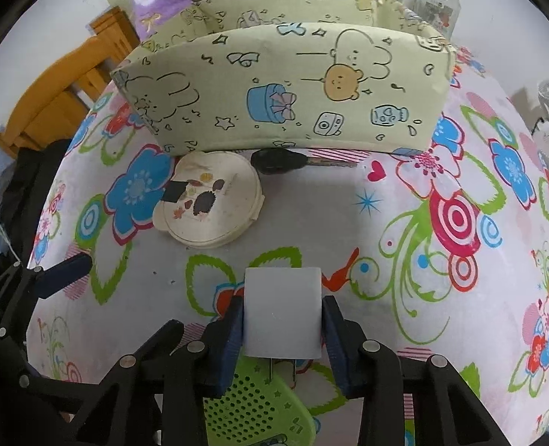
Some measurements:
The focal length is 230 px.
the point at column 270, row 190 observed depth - 6 inches
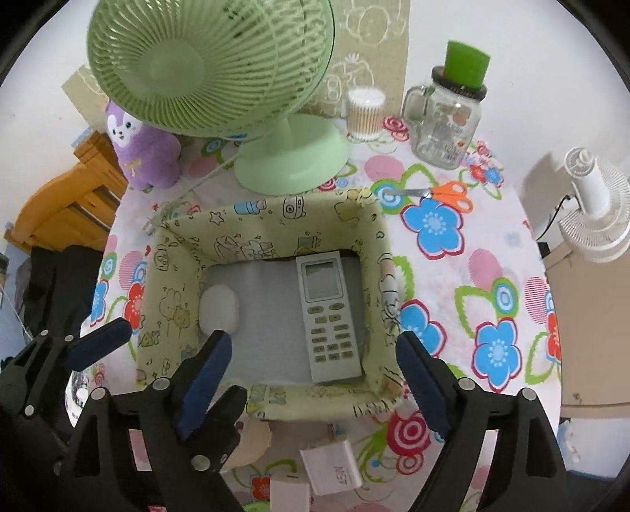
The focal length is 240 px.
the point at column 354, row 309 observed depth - 9 inches
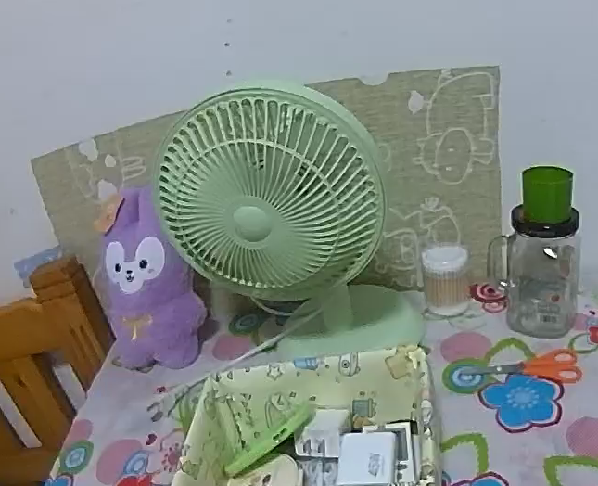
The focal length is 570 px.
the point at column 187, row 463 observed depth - 16 inches
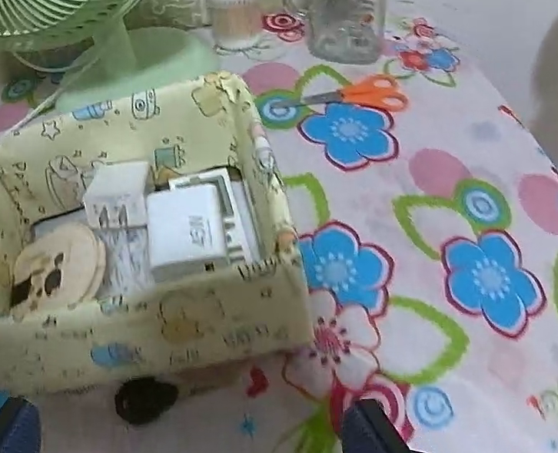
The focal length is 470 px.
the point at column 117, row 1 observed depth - 12 inches
